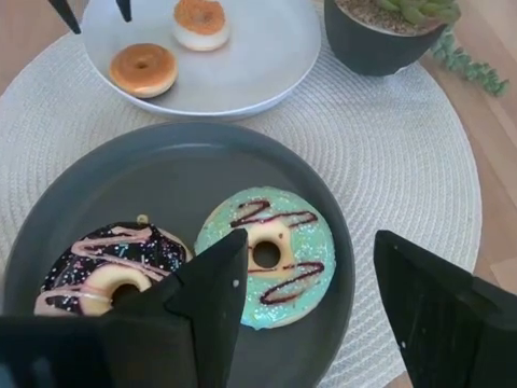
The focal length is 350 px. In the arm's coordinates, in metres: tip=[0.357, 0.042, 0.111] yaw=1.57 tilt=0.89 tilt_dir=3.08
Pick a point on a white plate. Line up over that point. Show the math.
White plate: pixel (260, 54)
Going straight down, the gripper lands at: (289, 311)
Error right in the image ≈ -0.022 m
Error up in the image ≈ 0.221 m
Image right, in the arm's axes = (cos(yaw), sin(yaw)) = (cos(1.57), sin(1.57)) = (0.001, 1.000)
Image up, in the arm's axes = (-sin(yaw), cos(yaw)) = (-1.000, 0.001)
Move = error right × image right + error up × image up = -0.022 × (0.001, 1.000) + 0.221 × (-1.000, 0.001) = (-0.221, -0.022) m
Target = tip + move = (0.357, 0.042) + (-0.221, -0.022) = (0.136, 0.020) m
Distance to move = √((-0.221)² + (-0.022)²) = 0.222 m
Lined up already (within 0.02 m)? 0.222 ≥ 0.02, so no
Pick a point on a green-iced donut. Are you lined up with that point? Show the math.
Green-iced donut: pixel (265, 257)
Going straight down, the gripper lands at: (289, 311)
Error right in the image ≈ -0.013 m
Error up in the image ≈ 0.034 m
Image right, in the arm's axes = (cos(yaw), sin(yaw)) = (cos(1.57), sin(1.57)) = (0.001, 1.000)
Image up, in the arm's axes = (-sin(yaw), cos(yaw)) = (-1.000, 0.001)
Move = error right × image right + error up × image up = -0.013 × (0.001, 1.000) + 0.034 × (-1.000, 0.001) = (-0.034, -0.013) m
Target = tip + move = (0.357, 0.042) + (-0.034, -0.013) = (0.323, 0.029) m
Distance to move = √((-0.034)² + (-0.013)²) = 0.036 m
Lined up (within 0.02 m)? 0.036 ≥ 0.02, so no
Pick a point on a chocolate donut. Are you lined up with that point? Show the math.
Chocolate donut: pixel (114, 268)
Going straight down, the gripper lands at: (289, 311)
Error right in the image ≈ -0.093 m
Error up in the image ≈ 0.018 m
Image right, in the arm's axes = (cos(yaw), sin(yaw)) = (cos(1.57), sin(1.57)) = (0.001, 1.000)
Image up, in the arm's axes = (-sin(yaw), cos(yaw)) = (-1.000, 0.001)
Move = error right × image right + error up × image up = -0.093 × (0.001, 1.000) + 0.018 × (-1.000, 0.001) = (-0.018, -0.093) m
Target = tip + move = (0.357, 0.042) + (-0.018, -0.093) = (0.339, -0.051) m
Distance to move = √((-0.018)² + (-0.093)²) = 0.095 m
Lined up (within 0.02 m)? 0.095 ≥ 0.02, so no
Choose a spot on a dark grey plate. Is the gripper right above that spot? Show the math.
Dark grey plate: pixel (79, 205)
Going straight down, the gripper lands at: (289, 311)
Error right in the image ≈ -0.133 m
Error up in the image ≈ 0.065 m
Image right, in the arm's axes = (cos(yaw), sin(yaw)) = (cos(1.57), sin(1.57)) = (0.001, 1.000)
Image up, in the arm's axes = (-sin(yaw), cos(yaw)) = (-1.000, 0.001)
Move = error right × image right + error up × image up = -0.133 × (0.001, 1.000) + 0.065 × (-1.000, 0.001) = (-0.065, -0.133) m
Target = tip + move = (0.357, 0.042) + (-0.065, -0.133) = (0.292, -0.091) m
Distance to move = √((-0.065)² + (-0.133)²) = 0.148 m
Lined up (within 0.02 m)? 0.148 ≥ 0.02, so no
